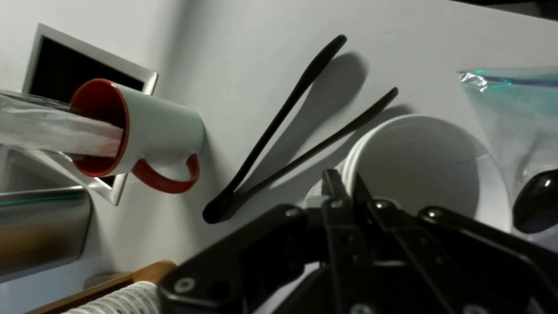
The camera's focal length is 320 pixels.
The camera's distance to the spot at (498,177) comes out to 18.3 centimetres.
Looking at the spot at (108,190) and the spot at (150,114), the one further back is the spot at (108,190).
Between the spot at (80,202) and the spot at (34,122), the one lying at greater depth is the spot at (80,202).
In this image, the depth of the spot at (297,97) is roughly 31.4 centimetres.
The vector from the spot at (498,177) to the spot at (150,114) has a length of 27.7 centimetres.
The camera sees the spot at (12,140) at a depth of 27.8 centimetres.
